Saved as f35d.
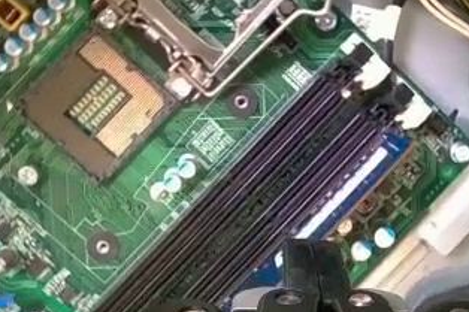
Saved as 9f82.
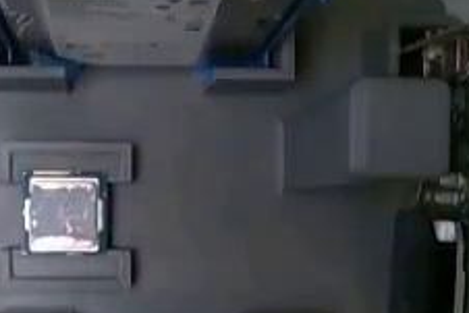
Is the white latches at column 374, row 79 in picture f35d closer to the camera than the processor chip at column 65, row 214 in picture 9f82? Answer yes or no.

yes

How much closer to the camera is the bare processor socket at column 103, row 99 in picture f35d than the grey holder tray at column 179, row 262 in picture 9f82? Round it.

16 cm

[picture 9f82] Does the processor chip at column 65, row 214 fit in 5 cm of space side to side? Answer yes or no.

yes

